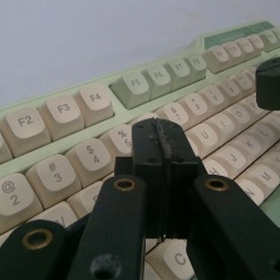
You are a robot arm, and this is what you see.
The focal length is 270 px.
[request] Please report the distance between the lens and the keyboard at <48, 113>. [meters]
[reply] ~0.122 m
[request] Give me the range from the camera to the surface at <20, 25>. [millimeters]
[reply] ~214 mm
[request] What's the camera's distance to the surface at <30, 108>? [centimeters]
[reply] ~11.9 cm
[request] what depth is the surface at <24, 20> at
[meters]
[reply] ~0.219 m
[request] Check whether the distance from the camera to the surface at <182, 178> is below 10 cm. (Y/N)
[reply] Y
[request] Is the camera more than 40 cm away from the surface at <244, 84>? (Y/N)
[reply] N
